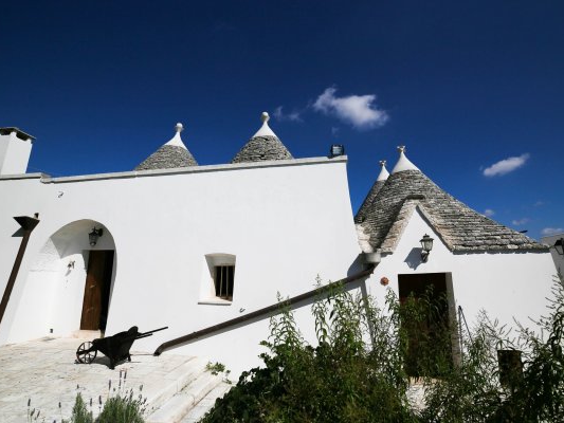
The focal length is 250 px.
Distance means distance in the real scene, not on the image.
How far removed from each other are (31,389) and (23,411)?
2.54 ft

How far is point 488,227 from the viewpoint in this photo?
18.6ft

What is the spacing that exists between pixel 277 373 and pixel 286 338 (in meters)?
0.56

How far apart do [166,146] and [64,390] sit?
874 centimetres

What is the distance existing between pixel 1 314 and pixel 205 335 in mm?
5245

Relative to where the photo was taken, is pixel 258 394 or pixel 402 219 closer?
pixel 258 394

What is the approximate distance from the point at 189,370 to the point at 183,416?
1.11m

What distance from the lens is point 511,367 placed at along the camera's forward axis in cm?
219

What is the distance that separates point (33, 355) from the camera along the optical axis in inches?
228

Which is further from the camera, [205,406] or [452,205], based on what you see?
[452,205]

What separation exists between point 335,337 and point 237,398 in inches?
62.0

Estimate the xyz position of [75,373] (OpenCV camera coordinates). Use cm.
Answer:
(-364, 290, 480)

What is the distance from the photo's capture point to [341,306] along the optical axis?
3.26 m

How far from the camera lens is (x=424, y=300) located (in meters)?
3.39

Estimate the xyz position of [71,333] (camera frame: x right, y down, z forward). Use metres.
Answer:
(-5.69, 3.34, 7.36)

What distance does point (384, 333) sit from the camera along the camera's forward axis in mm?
3418

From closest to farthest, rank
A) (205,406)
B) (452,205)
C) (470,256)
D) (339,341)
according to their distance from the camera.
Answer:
1. (339,341)
2. (205,406)
3. (470,256)
4. (452,205)

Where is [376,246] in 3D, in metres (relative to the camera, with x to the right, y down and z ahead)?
(2.24, 0.84, 5.81)

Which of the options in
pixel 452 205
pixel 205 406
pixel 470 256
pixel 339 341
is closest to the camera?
pixel 339 341

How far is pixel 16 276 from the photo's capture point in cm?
704

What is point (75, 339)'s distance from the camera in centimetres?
712

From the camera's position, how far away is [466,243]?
5.31 metres
